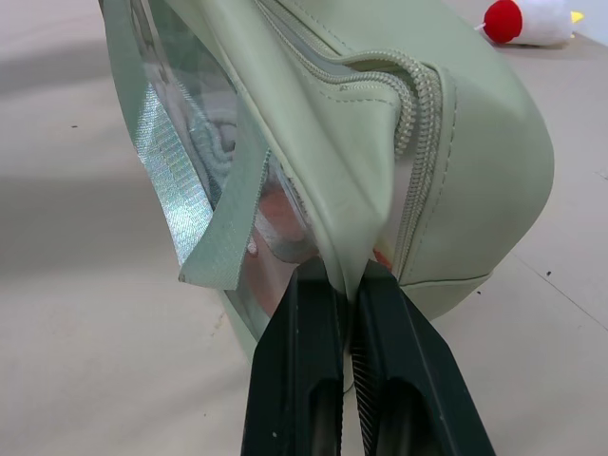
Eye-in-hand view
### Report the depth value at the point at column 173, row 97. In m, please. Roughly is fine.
0.19 metres from the camera.

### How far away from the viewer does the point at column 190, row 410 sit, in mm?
Its depth is about 171 millimetres.

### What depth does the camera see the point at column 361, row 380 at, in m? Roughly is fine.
Around 0.07 metres.

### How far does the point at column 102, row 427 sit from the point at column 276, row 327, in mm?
The distance is about 146 millimetres.

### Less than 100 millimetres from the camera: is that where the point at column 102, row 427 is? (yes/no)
No

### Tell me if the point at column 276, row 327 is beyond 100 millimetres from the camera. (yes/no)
No

